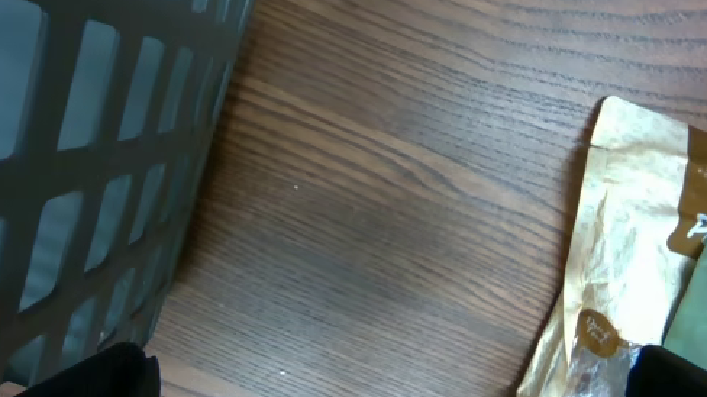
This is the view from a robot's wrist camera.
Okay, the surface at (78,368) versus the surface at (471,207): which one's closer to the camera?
The surface at (78,368).
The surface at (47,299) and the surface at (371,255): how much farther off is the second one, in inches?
5.0 in.
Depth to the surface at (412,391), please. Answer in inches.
10.2 in.
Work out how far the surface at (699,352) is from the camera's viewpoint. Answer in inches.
7.5 in.
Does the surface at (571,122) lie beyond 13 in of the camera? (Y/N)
N.
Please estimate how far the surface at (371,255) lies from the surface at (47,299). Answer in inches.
6.0 in.
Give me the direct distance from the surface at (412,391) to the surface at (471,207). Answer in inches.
4.3 in.
